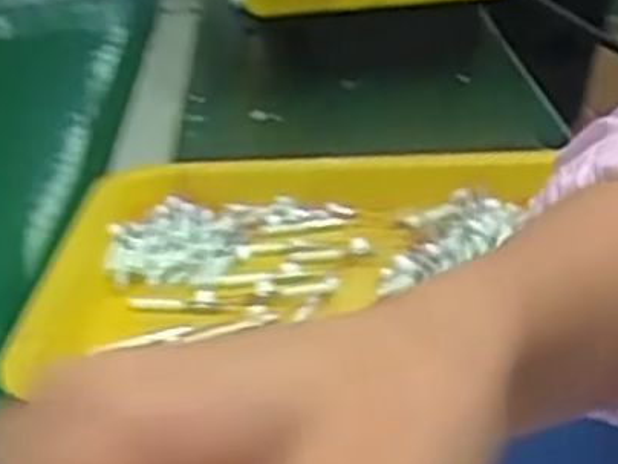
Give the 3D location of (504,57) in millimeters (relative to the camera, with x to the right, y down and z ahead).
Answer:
(167, -148, 913)

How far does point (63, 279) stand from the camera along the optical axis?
0.58m

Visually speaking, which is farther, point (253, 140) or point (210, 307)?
point (253, 140)

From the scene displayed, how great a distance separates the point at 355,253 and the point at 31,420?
0.48 m

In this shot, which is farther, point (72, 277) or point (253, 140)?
point (253, 140)

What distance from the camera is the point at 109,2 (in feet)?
4.15

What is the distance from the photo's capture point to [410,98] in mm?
923

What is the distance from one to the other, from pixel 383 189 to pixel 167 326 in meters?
0.18

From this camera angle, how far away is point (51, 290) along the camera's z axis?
1.894 feet

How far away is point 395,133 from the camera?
938 mm

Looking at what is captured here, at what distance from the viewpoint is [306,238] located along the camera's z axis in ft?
2.13

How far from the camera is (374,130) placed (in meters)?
0.93

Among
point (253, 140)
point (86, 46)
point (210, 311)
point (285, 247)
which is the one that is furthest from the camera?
point (86, 46)

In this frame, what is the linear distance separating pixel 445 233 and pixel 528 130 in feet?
1.28

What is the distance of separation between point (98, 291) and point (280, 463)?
0.46 m

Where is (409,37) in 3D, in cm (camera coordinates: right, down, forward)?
(8.6, -16.5, 91.9)

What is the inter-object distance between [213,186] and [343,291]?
13.8 cm

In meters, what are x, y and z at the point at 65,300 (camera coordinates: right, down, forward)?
(-0.127, 0.037, 0.572)

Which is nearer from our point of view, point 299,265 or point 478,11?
point 299,265

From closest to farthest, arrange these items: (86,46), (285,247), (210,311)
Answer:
(210,311) < (285,247) < (86,46)

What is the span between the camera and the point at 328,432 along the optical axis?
0.512ft

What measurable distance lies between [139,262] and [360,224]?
0.444 ft

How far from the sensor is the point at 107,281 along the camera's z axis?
1.974 feet
